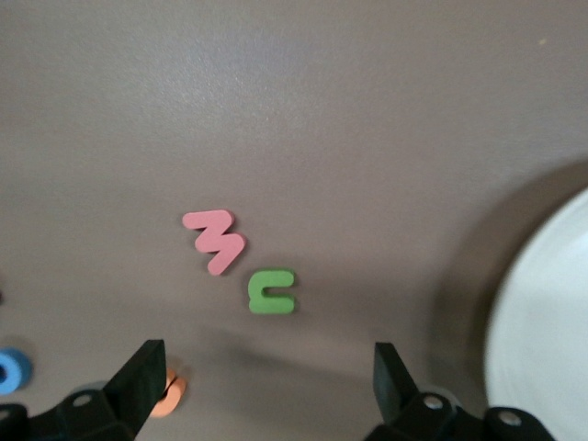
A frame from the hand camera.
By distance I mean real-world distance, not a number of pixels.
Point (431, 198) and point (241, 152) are 0.104 m apart.
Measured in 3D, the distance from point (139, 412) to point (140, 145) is 0.131 m.
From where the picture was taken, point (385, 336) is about 0.196 m away.
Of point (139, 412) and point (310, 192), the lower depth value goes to point (139, 412).
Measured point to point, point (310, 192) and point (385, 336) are 0.090 m apart.
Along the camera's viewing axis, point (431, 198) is 0.189 m out.
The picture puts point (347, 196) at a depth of 0.190 m.
